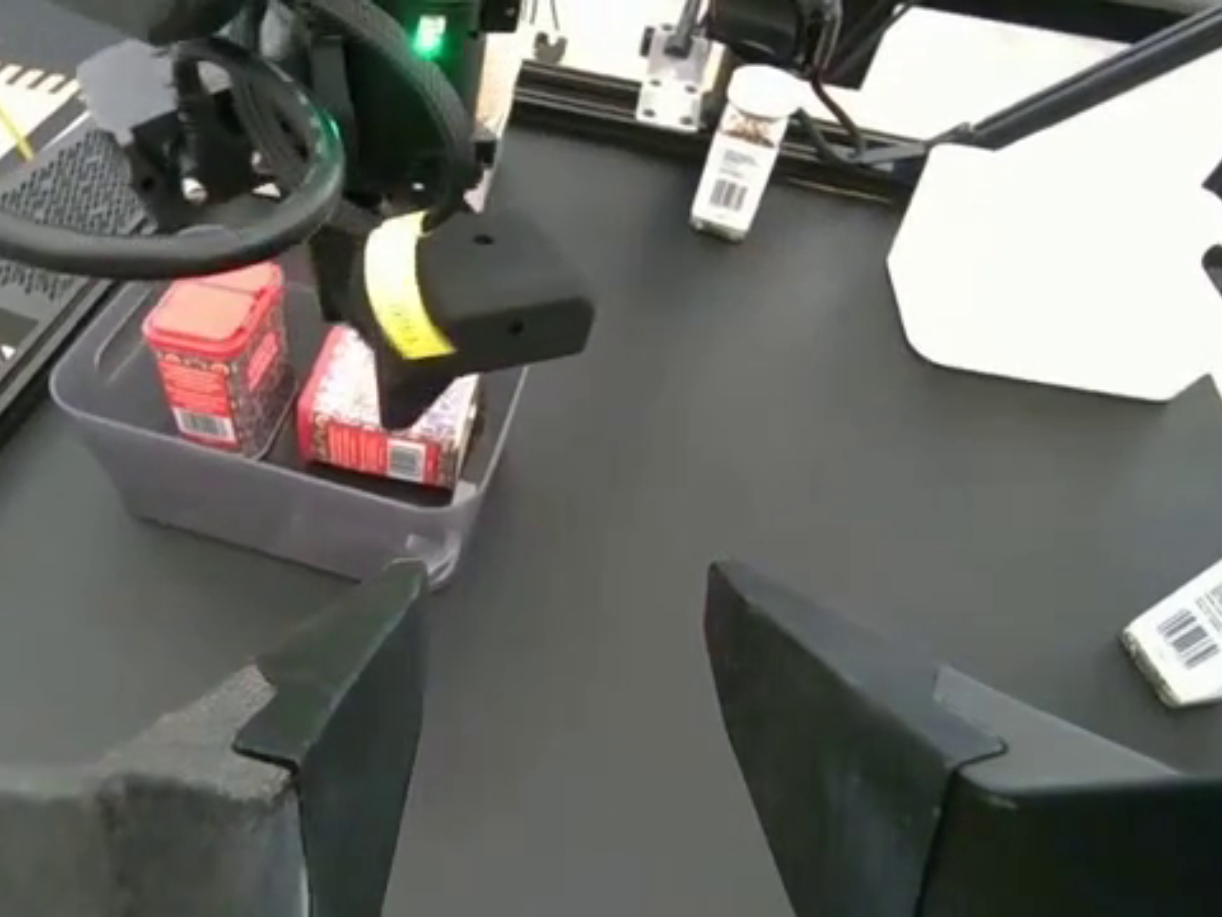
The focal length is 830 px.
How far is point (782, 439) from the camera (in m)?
0.481
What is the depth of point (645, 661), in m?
0.383
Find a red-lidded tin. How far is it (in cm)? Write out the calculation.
Position in the image: (215, 327)
Opposite edges: (160, 371), (286, 358)
Apparent span = sqrt((286 - 160)**2 + (371 - 358)**2) = 127 px
Physical span ~ 6.2 cm
Distance = focal length * physical span / apparent span = 830 * 6.2 / 127 = 40.5 cm
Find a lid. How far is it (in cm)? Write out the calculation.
Position in the image: (765, 90)
Opposite edges: (729, 90), (800, 90)
Apparent span = 800 - 729 = 71 px
Physical span ~ 4.6 cm
Distance = focal length * physical span / apparent span = 830 * 4.6 / 71 = 53.8 cm
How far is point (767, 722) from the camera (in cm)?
8.8
